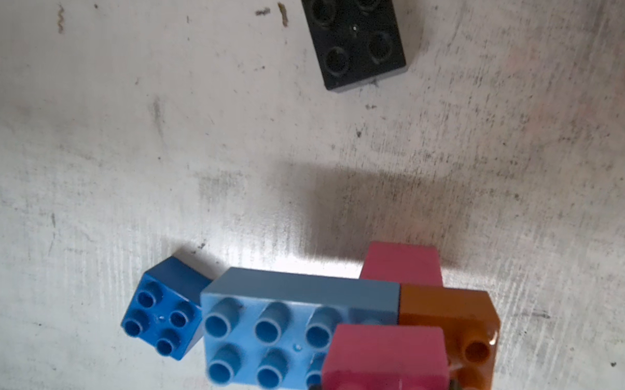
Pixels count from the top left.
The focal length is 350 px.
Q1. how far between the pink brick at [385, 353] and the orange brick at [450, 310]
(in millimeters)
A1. It comes to 31 mm.

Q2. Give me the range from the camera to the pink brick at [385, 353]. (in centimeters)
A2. 8.5 cm, roughly.

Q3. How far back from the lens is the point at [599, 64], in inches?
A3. The depth is 5.0 in.

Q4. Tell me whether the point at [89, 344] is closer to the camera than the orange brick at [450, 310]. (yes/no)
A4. No.

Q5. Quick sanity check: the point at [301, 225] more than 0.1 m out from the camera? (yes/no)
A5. Yes.

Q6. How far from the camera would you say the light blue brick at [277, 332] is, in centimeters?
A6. I'd estimate 11.0 cm.

